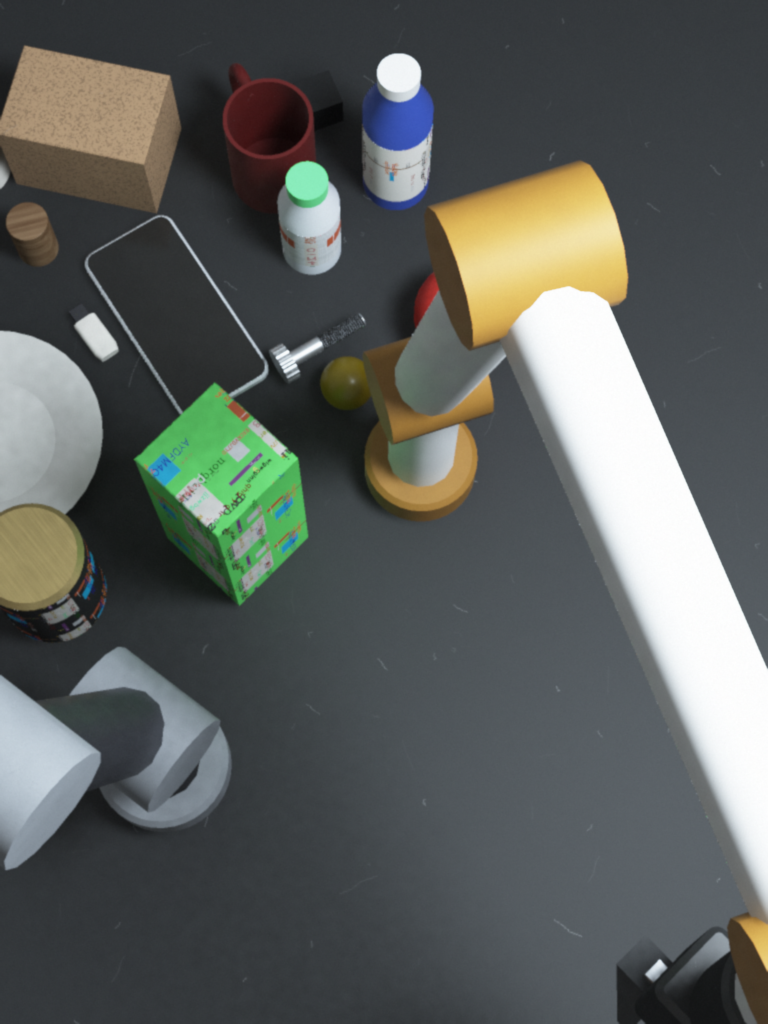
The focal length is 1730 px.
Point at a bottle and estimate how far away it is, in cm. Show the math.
Pixel: (309, 219)
Endpoints: (279, 219), (339, 217)
Apparent span = sqrt((339 - 279)**2 + (219 - 217)**2) = 60 px
Physical span ~ 4.4 cm
Distance from the camera = focal length * physical span / apparent span = 1730 * 4.4 / 60 = 126.9 cm
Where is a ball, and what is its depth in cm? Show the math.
Pixel: (345, 383)
Endpoints: (338, 358), (350, 409)
Apparent span = sqrt((350 - 338)**2 + (409 - 358)**2) = 52 px
Physical span ~ 3.8 cm
Distance from the camera = focal length * physical span / apparent span = 1730 * 3.8 / 52 = 126.4 cm
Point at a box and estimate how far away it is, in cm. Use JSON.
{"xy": [226, 493], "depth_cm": 108.0}
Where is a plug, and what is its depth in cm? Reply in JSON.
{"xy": [93, 333], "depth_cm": 130.1}
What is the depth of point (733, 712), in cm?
70.4
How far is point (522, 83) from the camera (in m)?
1.373
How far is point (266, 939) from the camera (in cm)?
118.5
